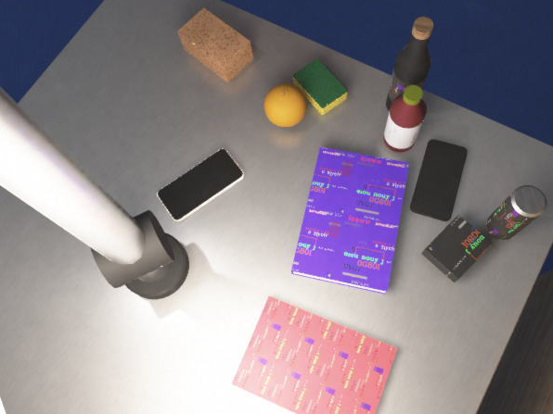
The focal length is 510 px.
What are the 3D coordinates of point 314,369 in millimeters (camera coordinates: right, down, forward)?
(62, 268, 835)

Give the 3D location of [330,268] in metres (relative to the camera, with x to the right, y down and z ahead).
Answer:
(0.094, 0.106, 0.875)

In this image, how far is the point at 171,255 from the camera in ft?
2.656

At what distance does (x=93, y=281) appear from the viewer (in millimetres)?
929

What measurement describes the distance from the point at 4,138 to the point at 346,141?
65.8 centimetres

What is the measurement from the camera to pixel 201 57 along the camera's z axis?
104.8cm

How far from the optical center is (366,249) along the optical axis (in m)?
0.881

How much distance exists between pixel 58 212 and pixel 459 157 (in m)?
0.701

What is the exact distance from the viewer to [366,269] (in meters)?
0.869

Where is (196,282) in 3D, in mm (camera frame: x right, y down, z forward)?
(-144, 135, 912)

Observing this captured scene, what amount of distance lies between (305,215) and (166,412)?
0.408 metres

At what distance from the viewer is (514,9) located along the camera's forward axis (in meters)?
1.989

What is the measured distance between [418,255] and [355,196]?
0.498ft

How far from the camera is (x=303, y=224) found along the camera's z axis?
0.906 meters

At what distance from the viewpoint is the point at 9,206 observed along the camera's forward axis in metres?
0.995

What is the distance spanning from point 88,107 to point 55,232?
27.0 centimetres

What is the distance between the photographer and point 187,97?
1.047 m

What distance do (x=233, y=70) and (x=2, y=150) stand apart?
64.5 centimetres
